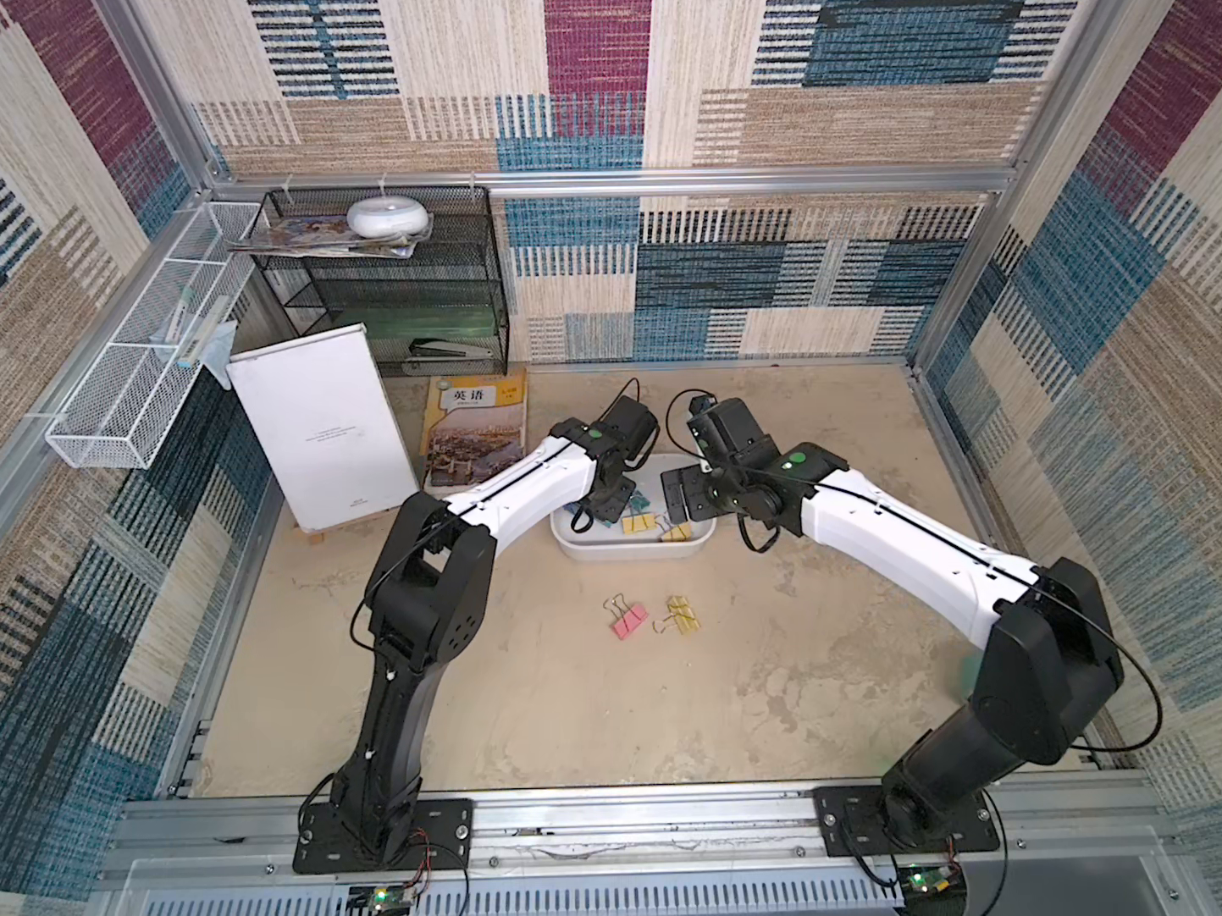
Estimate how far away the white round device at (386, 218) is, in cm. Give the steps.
Actual size ~ 11.1 cm
Opposite edges: (346, 218), (427, 218)
Size in the image = 427 - 346 = 81 px
Focal length ~ 640 px
Distance from the camera = focal length * actual size / size in the image = 640 * 11.1 / 81 = 87.7 cm
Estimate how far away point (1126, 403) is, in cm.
79.6
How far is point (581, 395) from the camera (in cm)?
119.1
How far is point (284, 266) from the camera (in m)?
1.082
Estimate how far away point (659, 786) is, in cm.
78.7
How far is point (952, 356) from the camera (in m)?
1.169
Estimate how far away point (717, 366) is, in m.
1.273
